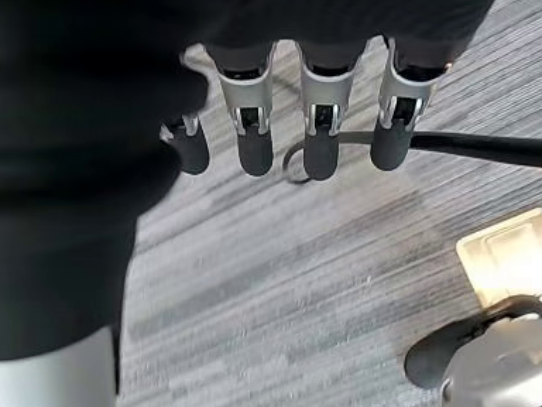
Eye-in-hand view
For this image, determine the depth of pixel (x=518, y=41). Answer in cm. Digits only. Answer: 56.4
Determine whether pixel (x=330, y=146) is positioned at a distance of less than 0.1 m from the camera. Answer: no
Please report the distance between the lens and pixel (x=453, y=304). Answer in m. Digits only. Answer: 0.541
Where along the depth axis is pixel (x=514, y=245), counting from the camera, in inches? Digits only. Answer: 20.7
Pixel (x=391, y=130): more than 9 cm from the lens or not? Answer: yes
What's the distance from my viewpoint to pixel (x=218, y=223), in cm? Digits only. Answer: 65.3
